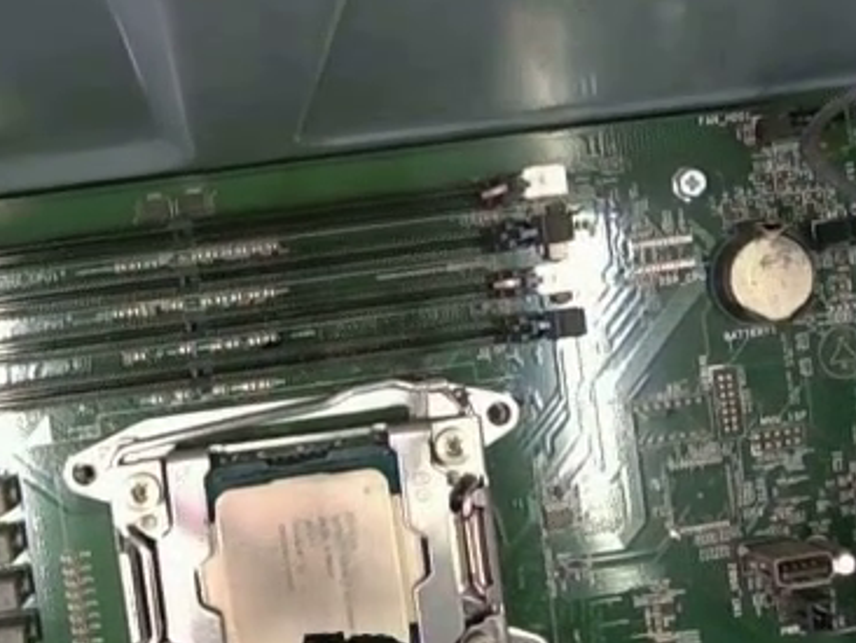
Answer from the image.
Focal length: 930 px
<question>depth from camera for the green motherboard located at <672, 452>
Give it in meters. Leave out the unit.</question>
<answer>0.215</answer>
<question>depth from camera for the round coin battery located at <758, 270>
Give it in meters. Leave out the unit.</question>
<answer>0.210</answer>
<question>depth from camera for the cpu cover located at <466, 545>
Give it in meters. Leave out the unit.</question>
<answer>0.206</answer>
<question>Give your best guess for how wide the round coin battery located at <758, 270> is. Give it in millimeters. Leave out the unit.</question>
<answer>23</answer>
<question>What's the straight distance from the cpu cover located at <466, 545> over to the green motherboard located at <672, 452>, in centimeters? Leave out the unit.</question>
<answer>5.4</answer>
